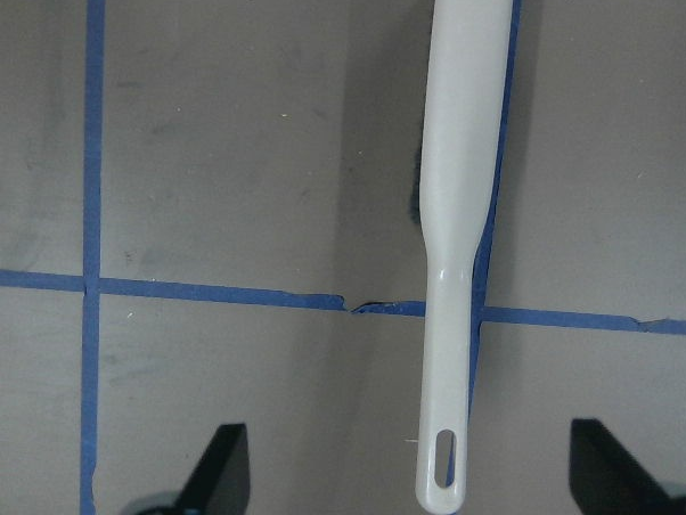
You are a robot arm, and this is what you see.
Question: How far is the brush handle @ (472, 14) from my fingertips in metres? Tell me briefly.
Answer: Around 0.199m, I'd say.

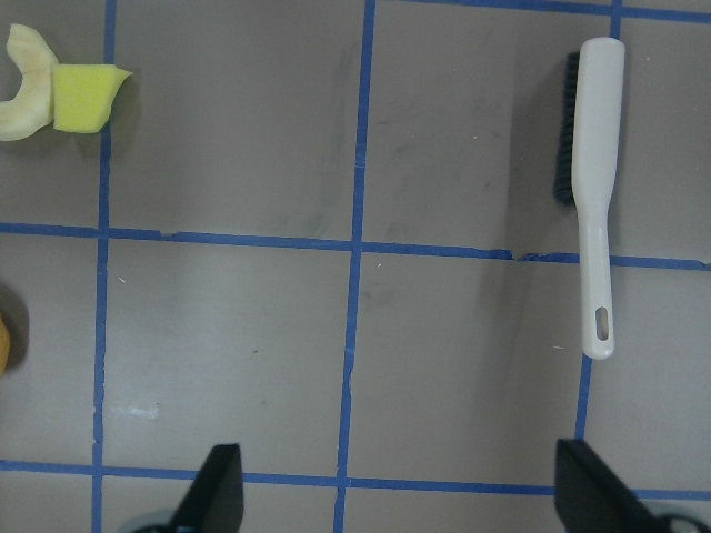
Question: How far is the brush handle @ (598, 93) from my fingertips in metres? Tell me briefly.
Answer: Around 0.405m, I'd say.

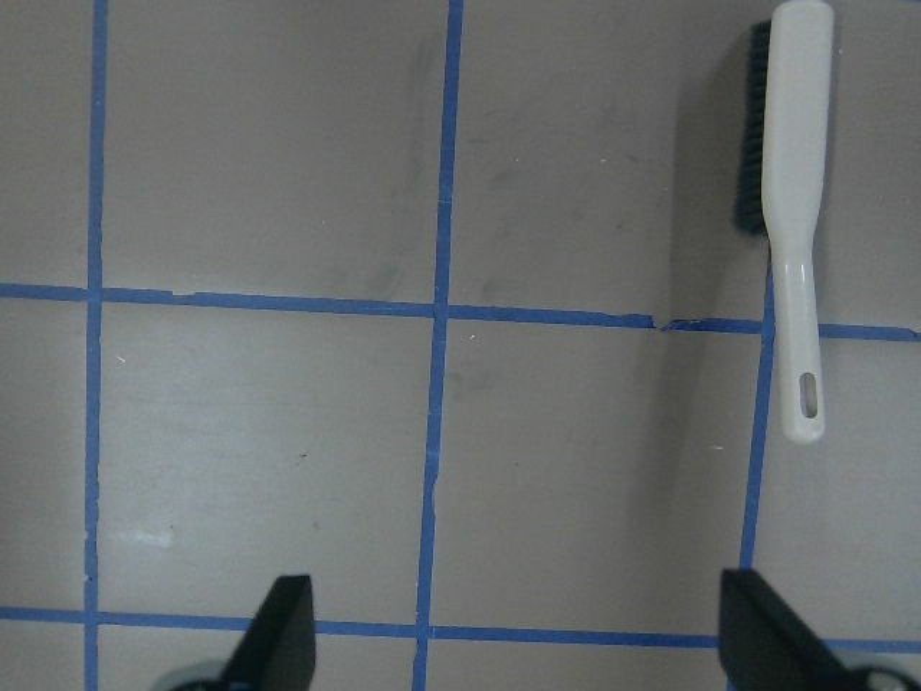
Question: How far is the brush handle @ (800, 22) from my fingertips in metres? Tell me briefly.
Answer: Around 0.412m, I'd say.

